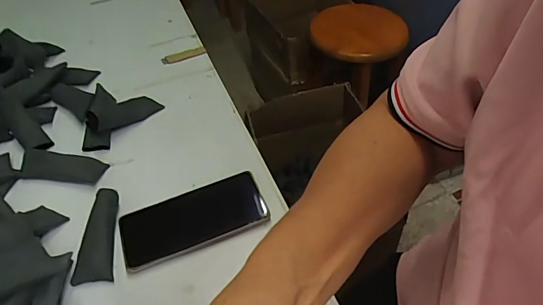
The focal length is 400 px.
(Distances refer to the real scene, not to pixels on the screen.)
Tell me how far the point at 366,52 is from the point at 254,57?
511 millimetres

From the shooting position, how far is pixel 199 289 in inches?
16.29

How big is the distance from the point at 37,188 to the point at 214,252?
25.6cm

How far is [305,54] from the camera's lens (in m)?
1.210

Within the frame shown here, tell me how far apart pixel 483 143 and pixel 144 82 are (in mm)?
535

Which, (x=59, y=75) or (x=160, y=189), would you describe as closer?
(x=160, y=189)

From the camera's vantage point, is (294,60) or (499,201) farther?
(294,60)

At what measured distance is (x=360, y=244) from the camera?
0.241 meters

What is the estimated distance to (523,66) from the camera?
206 mm

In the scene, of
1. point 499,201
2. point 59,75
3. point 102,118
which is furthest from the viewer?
point 59,75

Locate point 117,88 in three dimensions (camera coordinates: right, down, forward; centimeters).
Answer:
(-25.7, -10.8, 68.4)

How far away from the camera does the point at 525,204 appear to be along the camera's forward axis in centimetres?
22.7

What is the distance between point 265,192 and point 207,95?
0.221 meters

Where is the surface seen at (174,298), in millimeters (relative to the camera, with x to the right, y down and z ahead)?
(-97, 147, 410)

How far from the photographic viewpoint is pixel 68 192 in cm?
51.3

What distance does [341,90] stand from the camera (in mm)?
1019

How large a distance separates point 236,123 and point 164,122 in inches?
4.08

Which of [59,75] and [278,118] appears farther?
[278,118]

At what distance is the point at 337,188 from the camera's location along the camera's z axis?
9.60 inches

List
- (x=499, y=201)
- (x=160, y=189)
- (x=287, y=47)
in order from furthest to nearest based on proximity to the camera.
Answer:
(x=287, y=47) → (x=160, y=189) → (x=499, y=201)

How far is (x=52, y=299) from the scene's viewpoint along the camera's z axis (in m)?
0.379

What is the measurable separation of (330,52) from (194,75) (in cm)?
47.1

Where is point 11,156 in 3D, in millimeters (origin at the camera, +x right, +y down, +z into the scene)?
(-347, 5, 556)
